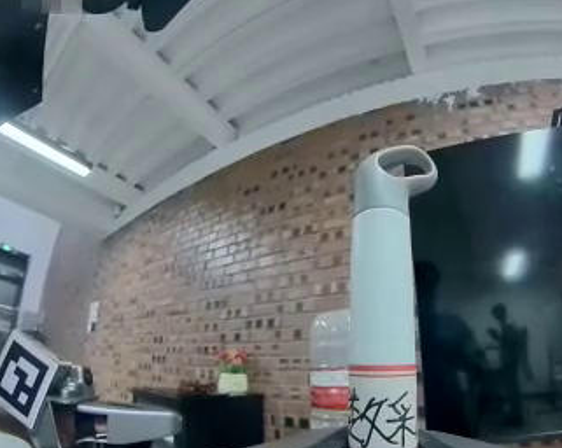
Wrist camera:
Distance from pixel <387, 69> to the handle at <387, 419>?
2048 mm
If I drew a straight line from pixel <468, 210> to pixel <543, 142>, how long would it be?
283 mm
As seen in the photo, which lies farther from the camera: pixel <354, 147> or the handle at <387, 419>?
pixel <354, 147>
